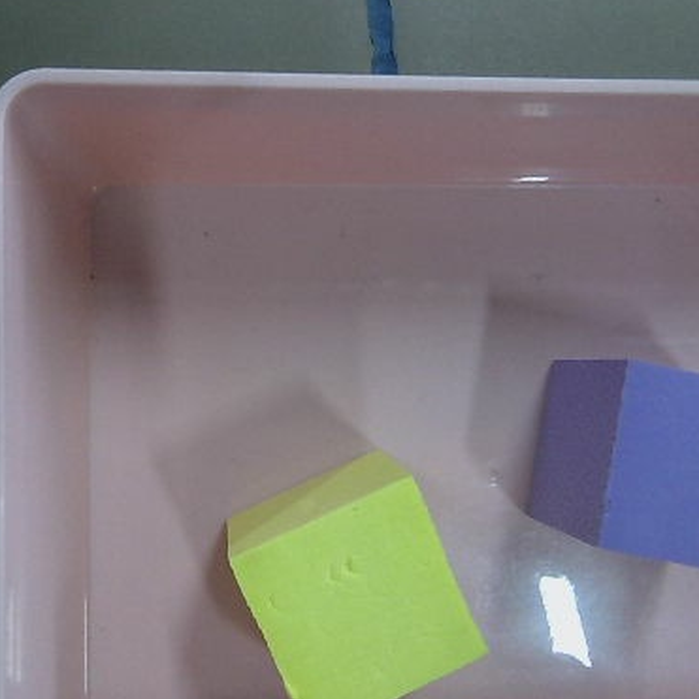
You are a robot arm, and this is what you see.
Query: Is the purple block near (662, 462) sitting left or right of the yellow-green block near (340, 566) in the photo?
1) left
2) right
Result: 2
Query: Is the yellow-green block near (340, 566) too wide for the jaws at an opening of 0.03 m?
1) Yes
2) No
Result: 1
